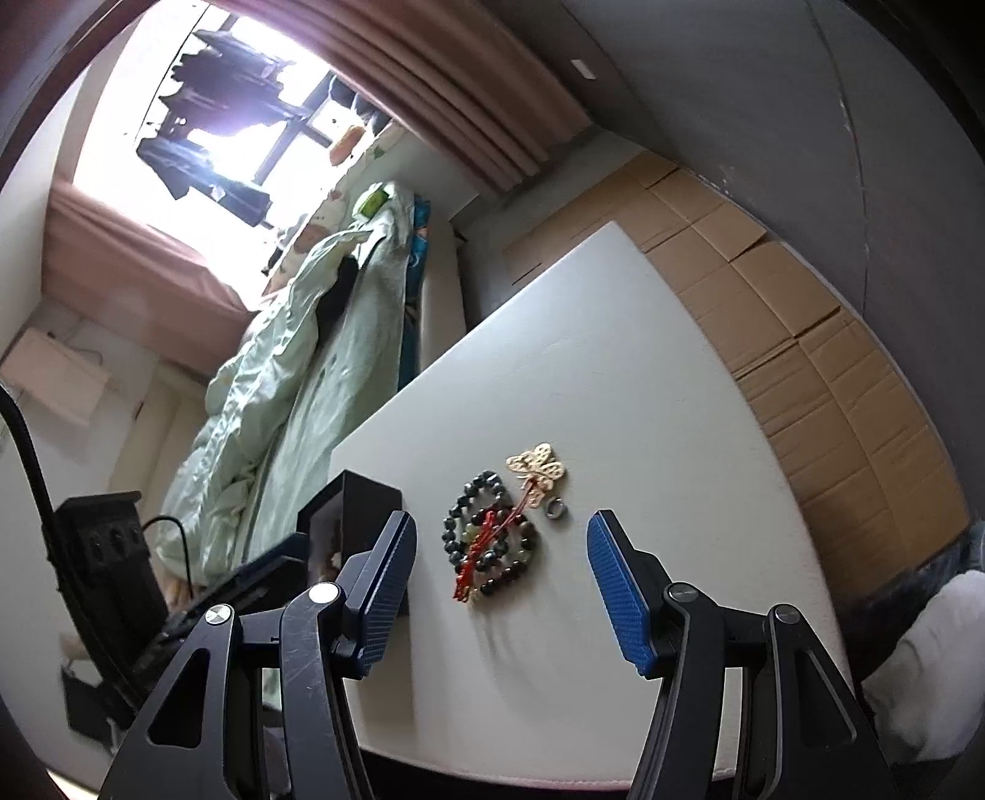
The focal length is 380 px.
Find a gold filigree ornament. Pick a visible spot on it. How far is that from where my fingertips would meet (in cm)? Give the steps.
Where the fingertips would meet: at (500, 528), depth ~ 12.9 cm
Gold filigree ornament: at (538, 468), depth ~ 22.8 cm
Ahead = object depth - fingertip depth = 22.8 - 12.9 = 9.9 cm
Right of the fingertips ~ 2.4 cm
Down from the fingertips ~ -1.0 cm
Straight-line distance = sqrt(ahead**2 + right**2 + down**2) = sqrt(9.9**2 + 2.4**2 + (-1.0)**2) = 10.2 cm
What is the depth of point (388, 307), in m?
0.789
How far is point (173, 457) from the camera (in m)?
1.710
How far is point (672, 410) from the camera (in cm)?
18.0
